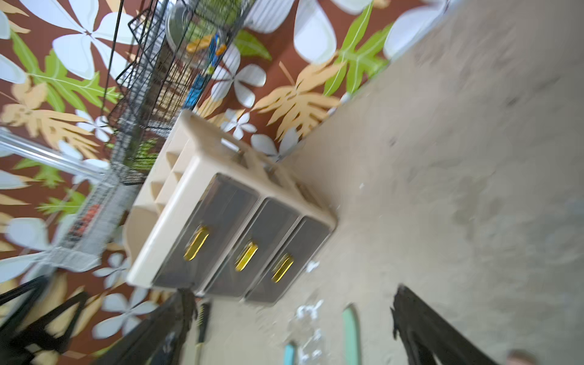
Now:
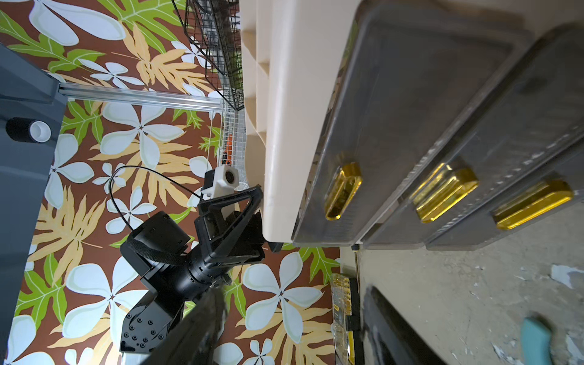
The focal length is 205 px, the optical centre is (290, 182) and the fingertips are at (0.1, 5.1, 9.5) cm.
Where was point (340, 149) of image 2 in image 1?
[201, 218]
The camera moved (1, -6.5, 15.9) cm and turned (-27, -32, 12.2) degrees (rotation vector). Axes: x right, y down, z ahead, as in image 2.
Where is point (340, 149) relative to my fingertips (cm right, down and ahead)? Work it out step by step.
Same point in image 1: (201, 218)
Lens distortion: small, but non-square pixels can throw off triangulation
Estimated depth ~ 10.9 cm
Right of the camera ~ 2.7 cm
Down from the camera ~ -1.6 cm
From the fingertips = (right, down, depth) - fingertips = (2.7, -1.6, 10.9) - (0.1, 5.1, 9.5) = (2.6, -6.7, 1.4) cm
Would the fingertips close on that exact spot? no
